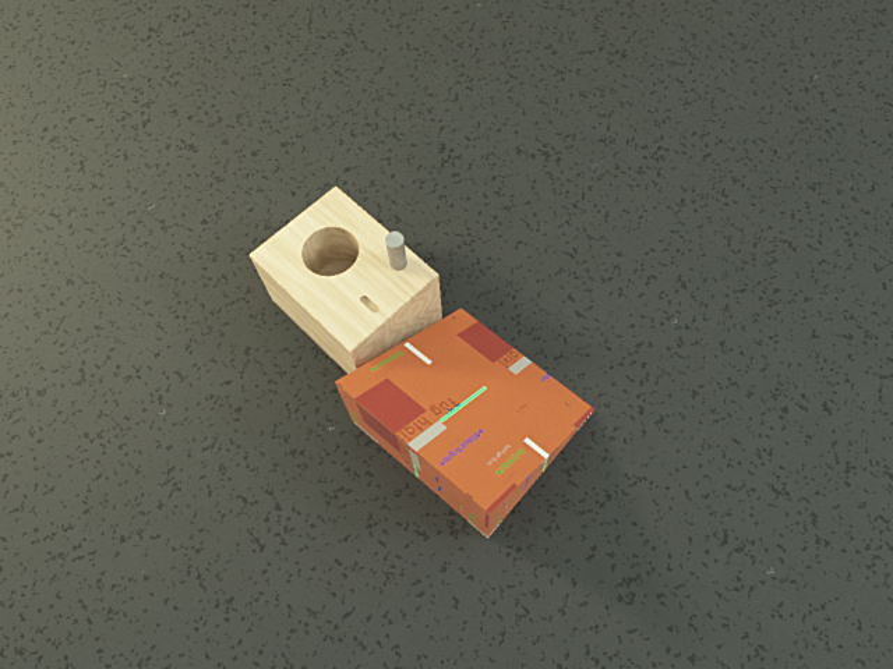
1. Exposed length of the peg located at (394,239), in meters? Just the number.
0.025
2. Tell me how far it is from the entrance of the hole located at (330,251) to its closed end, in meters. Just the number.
0.038
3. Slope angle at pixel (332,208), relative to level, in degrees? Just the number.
0
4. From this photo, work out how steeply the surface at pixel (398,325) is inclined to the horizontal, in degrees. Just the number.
90
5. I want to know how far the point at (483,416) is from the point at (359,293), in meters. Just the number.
0.096
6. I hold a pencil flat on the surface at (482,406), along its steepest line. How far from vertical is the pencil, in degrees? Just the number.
57
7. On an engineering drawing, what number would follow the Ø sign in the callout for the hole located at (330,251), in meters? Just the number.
0.033
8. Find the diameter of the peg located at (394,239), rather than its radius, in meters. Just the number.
0.010
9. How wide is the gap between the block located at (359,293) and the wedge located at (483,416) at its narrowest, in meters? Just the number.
0.004
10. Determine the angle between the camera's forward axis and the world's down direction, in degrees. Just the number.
25
